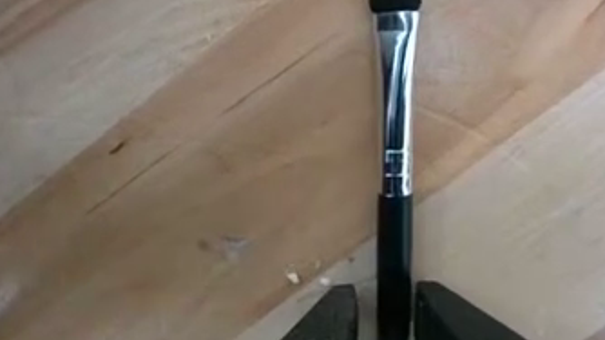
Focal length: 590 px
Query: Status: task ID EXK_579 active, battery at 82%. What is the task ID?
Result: EXK_579
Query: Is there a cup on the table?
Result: No, there isn't one.
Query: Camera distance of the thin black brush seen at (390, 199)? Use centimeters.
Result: About 10.3 cm
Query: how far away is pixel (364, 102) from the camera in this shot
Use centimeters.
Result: About 10.0 cm
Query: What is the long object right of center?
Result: A black and silver brush
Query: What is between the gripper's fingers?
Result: The black handle of a brush is between the fingers.
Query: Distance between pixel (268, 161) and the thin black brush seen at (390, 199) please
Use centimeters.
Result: About 2.2 cm
